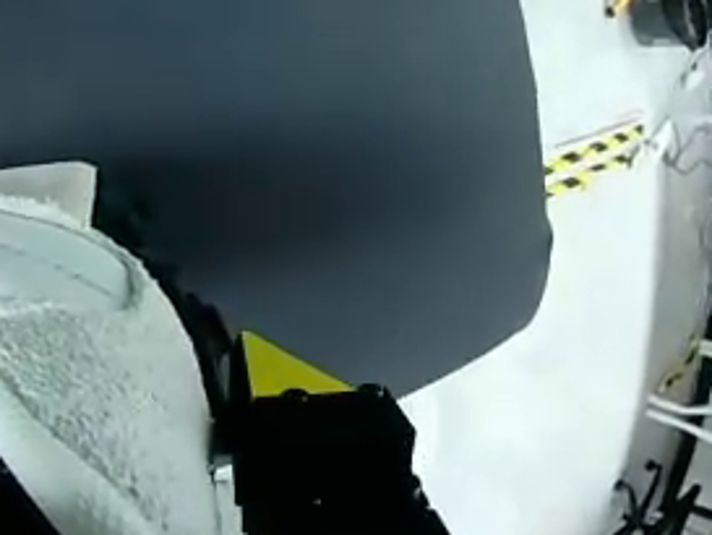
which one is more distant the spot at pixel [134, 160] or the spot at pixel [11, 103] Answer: the spot at pixel [134, 160]
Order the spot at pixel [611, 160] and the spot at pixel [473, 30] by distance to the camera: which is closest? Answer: the spot at pixel [473, 30]
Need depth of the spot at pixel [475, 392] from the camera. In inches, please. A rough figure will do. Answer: 68in
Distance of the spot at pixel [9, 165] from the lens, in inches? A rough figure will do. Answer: 11in
